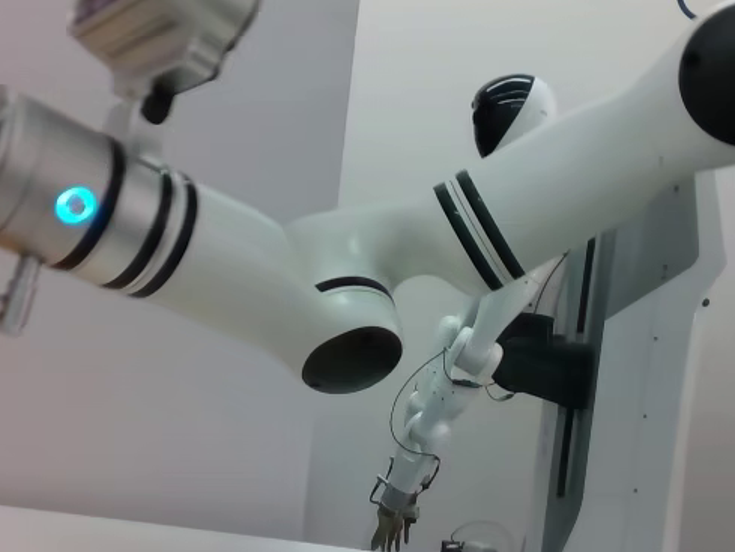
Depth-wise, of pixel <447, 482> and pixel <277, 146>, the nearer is pixel <277, 146>.
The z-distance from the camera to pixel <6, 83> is 77.0 cm.
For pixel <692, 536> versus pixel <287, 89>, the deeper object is pixel <692, 536>.
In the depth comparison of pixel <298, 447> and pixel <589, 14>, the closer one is pixel <298, 447>.
